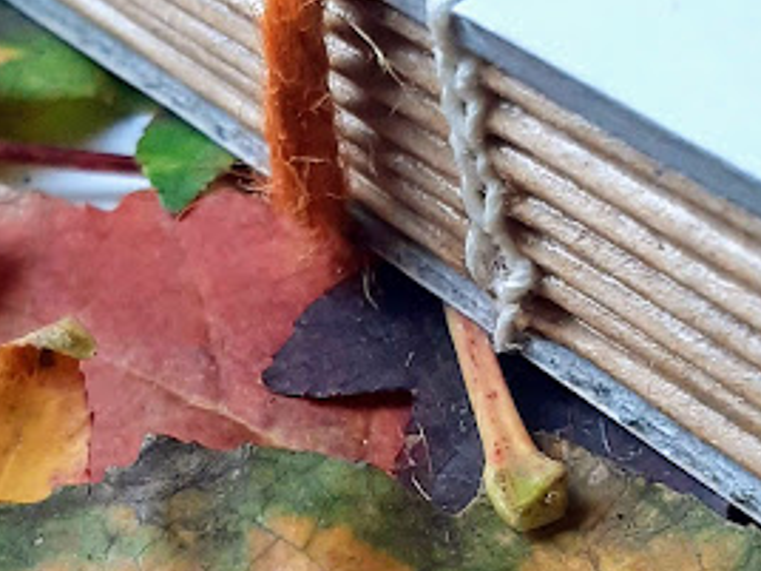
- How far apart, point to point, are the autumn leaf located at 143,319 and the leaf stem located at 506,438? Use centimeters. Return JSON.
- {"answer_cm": 3}
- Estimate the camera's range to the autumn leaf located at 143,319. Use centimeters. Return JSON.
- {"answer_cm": 17}
